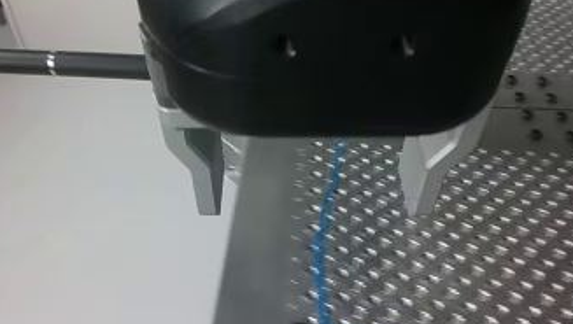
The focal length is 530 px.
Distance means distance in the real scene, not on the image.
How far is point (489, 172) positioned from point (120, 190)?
1.145 meters

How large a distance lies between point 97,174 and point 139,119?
25.1cm

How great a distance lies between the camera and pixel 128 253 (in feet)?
4.100

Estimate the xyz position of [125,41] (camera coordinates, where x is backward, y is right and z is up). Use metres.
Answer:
(-1.835, -0.554, 0.415)

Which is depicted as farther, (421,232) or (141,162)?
(141,162)

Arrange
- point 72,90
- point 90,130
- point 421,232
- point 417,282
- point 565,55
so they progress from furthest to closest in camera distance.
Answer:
point 72,90 > point 90,130 > point 565,55 > point 421,232 > point 417,282

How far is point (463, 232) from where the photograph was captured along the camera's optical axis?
1.289 feet

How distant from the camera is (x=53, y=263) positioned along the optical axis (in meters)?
1.224

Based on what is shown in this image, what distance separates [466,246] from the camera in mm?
384

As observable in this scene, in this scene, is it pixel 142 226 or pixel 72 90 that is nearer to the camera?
pixel 142 226

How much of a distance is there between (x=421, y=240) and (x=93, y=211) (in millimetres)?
1131

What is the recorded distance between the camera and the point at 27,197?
4.556 feet

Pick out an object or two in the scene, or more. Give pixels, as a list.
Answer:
- cable (321, 244)

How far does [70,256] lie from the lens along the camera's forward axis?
1.239m

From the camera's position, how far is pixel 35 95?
173.1 cm

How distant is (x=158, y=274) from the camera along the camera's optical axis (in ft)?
3.967

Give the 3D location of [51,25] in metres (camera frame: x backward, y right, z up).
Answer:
(-1.810, -0.796, 0.463)

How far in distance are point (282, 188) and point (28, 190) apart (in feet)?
3.920
